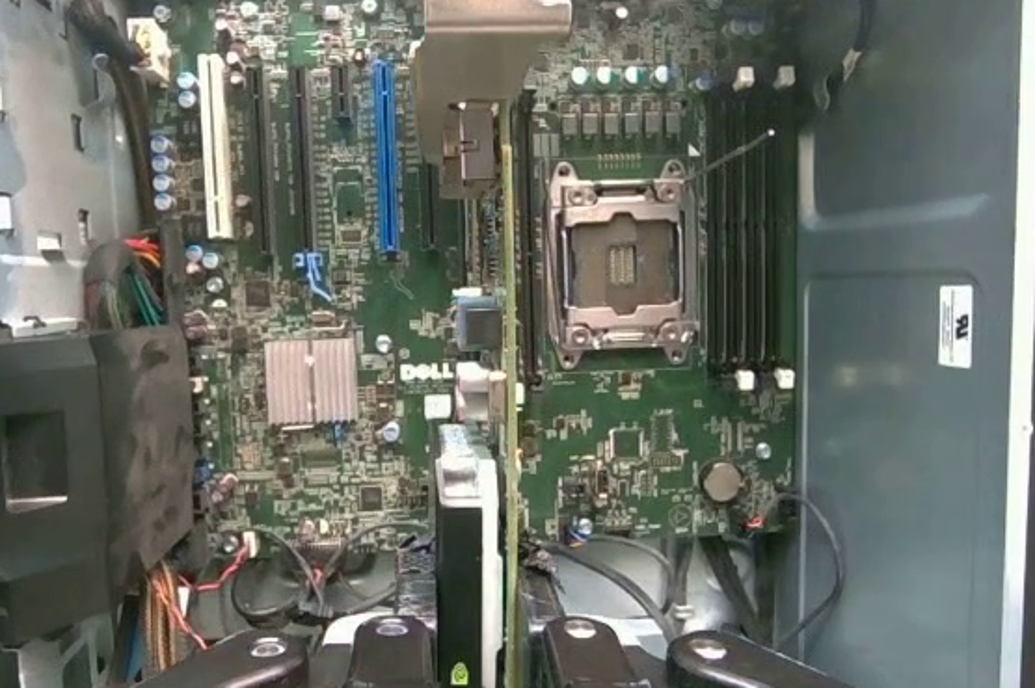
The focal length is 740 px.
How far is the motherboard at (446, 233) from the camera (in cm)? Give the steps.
Actual size ≈ 30.5 cm
Endpoints: (185, 239), (794, 227)
Size in pixels = √((794 − 185)² + (239 − 227)²) = 609 px
Depth = focal length × actual size ÷ size in pixels = 740 × 30.5 ÷ 609 = 37.1 cm
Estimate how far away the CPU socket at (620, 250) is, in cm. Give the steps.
Actual size ≈ 8.3 cm
Endpoints: (619, 181), (623, 349)
Size in pixels = √((623 − 619)² + (349 − 181)²) = 168 px
Depth = focal length × actual size ÷ size in pixels = 740 × 8.3 ÷ 168 = 36.6 cm
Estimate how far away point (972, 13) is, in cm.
25.1
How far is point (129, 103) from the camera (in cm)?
34.4
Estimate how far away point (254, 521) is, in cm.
37.4
